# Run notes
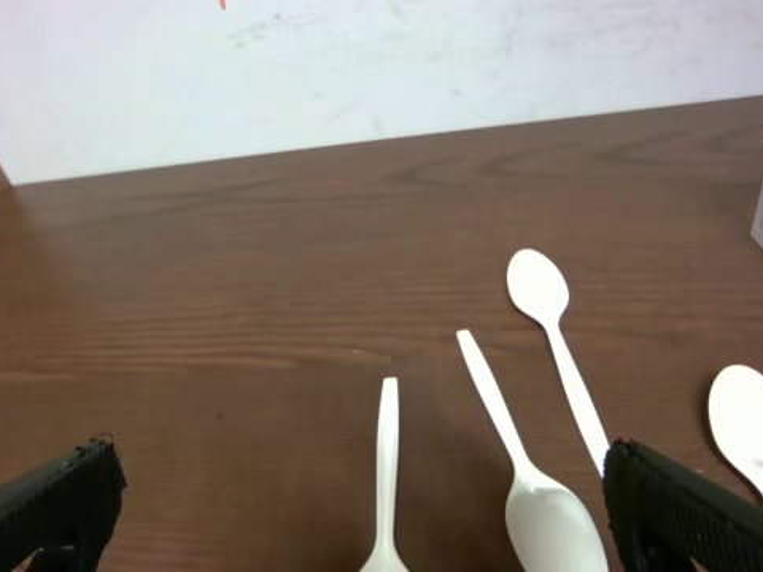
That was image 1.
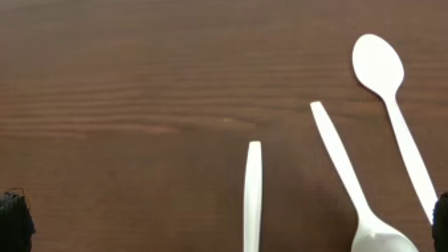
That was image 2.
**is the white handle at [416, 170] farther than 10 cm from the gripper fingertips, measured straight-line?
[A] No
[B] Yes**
B

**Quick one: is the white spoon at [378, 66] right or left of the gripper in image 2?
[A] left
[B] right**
B

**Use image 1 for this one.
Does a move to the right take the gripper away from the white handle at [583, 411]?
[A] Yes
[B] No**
B

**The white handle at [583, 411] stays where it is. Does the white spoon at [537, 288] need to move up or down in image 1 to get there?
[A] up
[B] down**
B

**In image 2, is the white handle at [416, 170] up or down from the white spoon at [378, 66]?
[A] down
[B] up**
A

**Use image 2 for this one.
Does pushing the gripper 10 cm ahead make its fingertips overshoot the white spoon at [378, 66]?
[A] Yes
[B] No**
B

